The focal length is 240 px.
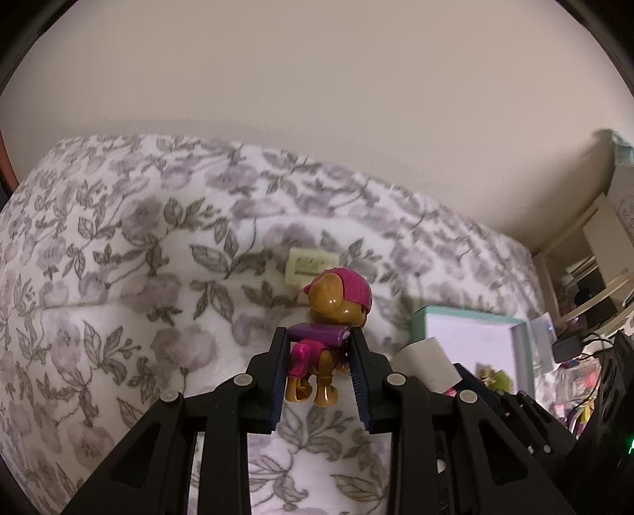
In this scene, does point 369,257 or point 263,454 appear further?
point 369,257

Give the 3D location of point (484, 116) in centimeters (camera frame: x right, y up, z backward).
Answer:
(27.1, 25.1, -26.0)

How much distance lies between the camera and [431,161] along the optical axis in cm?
35.2

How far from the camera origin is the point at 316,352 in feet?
0.352

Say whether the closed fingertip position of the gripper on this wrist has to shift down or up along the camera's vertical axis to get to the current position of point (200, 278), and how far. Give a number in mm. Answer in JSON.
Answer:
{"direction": "up", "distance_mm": 28}

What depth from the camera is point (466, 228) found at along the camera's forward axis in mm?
386

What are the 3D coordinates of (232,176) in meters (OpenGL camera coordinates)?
(-0.118, 0.135, -0.312)

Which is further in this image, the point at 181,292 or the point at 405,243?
the point at 405,243

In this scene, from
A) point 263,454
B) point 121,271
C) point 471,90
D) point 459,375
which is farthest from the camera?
point 471,90

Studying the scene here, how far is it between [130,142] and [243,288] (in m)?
0.394

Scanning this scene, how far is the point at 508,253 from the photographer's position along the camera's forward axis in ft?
1.309

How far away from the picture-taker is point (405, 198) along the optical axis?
0.375 m

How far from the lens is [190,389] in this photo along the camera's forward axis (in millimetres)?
179

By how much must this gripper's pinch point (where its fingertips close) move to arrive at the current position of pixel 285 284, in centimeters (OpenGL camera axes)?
(-3.2, 2.3, -12.1)

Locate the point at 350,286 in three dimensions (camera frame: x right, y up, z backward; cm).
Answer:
(1.8, -0.7, -13.0)

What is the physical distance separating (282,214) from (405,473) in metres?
0.290

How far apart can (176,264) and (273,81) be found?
293 millimetres

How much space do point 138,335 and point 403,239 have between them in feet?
1.125

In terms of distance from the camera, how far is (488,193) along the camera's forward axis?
37.5 centimetres

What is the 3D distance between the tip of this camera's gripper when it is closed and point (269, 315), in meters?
0.111

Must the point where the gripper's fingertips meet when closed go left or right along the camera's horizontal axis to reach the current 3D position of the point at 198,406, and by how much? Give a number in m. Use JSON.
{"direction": "left", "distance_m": 0.039}

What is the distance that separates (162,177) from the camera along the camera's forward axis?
287 millimetres

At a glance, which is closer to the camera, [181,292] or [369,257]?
[181,292]

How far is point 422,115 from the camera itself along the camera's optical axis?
29.3 cm

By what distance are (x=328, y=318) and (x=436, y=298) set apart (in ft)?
0.737

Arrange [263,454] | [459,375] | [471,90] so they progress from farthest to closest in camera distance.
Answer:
1. [471,90]
2. [263,454]
3. [459,375]

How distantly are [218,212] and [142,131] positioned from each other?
30.9cm
